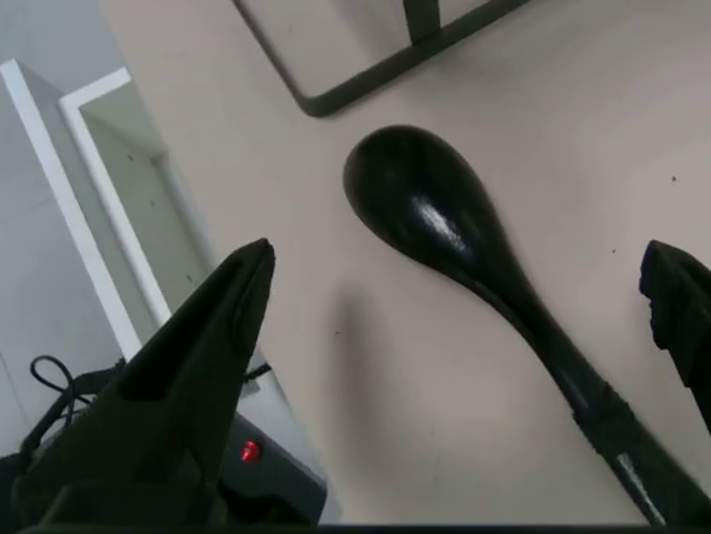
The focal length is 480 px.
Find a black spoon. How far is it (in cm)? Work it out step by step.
Location: (415, 192)
Edges: (364, 139), (710, 501)
Span in pixels = sqrt((710 - 364)**2 + (501 - 139)**2) = 501 px
Physical span ~ 15.8 cm
Distance from the camera = focal length * physical span / span in pixels = 480 * 15.8 / 501 = 15.1 cm
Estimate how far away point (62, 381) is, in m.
0.936
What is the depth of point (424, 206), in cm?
14.5
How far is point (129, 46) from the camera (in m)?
0.183
